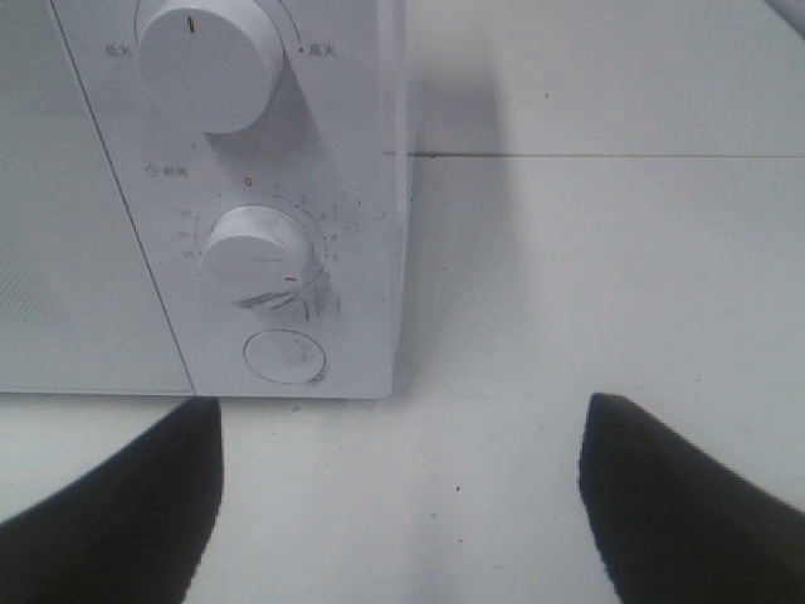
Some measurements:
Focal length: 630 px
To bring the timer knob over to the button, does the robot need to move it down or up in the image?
down
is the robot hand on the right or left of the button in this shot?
right
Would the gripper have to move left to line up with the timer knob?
yes
